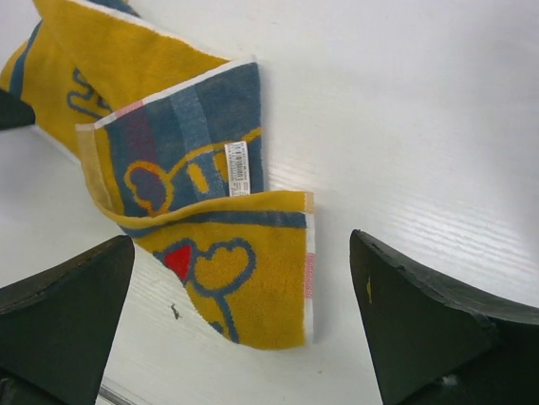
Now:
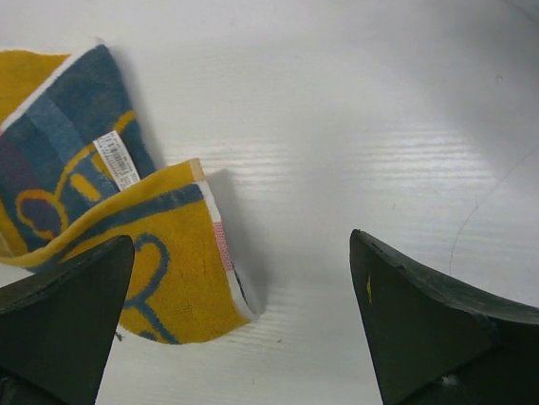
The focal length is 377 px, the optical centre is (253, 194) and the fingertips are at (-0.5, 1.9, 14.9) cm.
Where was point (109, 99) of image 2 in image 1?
[247, 112]
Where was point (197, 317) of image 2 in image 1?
[266, 327]
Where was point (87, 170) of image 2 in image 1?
[206, 165]
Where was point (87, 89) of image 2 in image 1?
[231, 97]
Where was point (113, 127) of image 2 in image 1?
[242, 137]
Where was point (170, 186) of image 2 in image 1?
[279, 207]
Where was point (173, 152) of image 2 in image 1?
[281, 174]
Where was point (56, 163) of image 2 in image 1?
[179, 148]
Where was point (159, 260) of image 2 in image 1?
[246, 265]
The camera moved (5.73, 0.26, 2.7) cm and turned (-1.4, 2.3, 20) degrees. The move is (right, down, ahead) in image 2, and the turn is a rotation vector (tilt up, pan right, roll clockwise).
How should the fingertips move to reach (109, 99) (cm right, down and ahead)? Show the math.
Same point in image 1: (247, 112)
Lens distortion: small
With the camera's turn undone = (247, 112) rotated by (1.4, -2.3, -20) degrees = (203, 112)
Parallax in x = 203 - 109 = 94 px
Pixels from centre = 203 - 253 = -50 px
Depth = (focal length × move right - pixels from centre × move ahead) / parallax = (377 × 5.73 - (-50) × 2.7) / 94 = (2160.21 - (-135)) / 94 = 2295.21 / 94 = 24.4 cm
Right of the camera = (x - centre x) × depth / focal length = (109 - 253) × 24.4 / 377 = -9.3 cm
Down from the camera = (y - centre y) × depth / focal length = (99 - 194) × 24.4 / 377 = -6.1 cm
From the fingertips = (right, down, depth) - fingertips = (-9.3, -6.1, 24.4) - (-0.5, 1.9, 14.9) = (-8.8, -8.0, 9.5) cm
Between the fingers? no
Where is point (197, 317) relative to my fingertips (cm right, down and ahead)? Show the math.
Same point in image 1: (266, 327)
Lens distortion: small
With the camera's turn undone = (266, 327) rotated by (1.4, -2.3, -20) degrees = (294, 307)
Parallax in x = 294 - 197 = 97 px
Pixels from centre = 294 - 253 = 41 px
Depth = (focal length × move right - pixels from centre × move ahead) / parallax = (377 × 5.73 - 41 × 2.7) / 97 = (2160.21 - 110.7) / 97 = 2049.51 / 97 = 21.1 cm
Right of the camera = (x - centre x) × depth / focal length = (197 - 253) × 21.1 / 377 = -3.1 cm
Down from the camera = (y - centre y) × depth / focal length = (317 - 194) × 21.1 / 377 = 6.9 cm
From the fingertips = (right, down, depth) - fingertips = (-3.1, 6.9, 21.1) - (-0.5, 1.9, 14.9) = (-2.6, 5.0, 6.2) cm
Between the fingers? no
